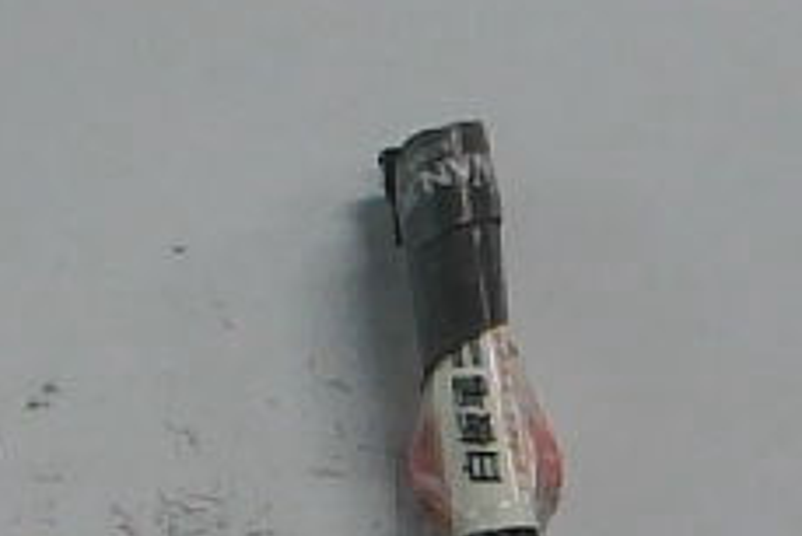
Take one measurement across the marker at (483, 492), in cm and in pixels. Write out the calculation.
Actual size ≈ 2.7 cm
Edges: (424, 506), (560, 475)
Size in pixels = √((560 − 424)² + (506 − 475)²) = 139 px
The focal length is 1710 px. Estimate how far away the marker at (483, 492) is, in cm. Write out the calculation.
Distance from the camera = focal length × actual size / size in pixels = 1710 × 2.7 / 139 = 33.2 cm
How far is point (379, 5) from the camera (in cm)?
36.0
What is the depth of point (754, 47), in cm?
36.0
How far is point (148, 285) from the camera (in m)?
0.348
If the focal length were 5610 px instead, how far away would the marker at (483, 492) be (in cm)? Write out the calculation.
Distance from the camera = focal length × actual size / size in pixels = 5610 × 2.7 / 139 = 109.0 cm
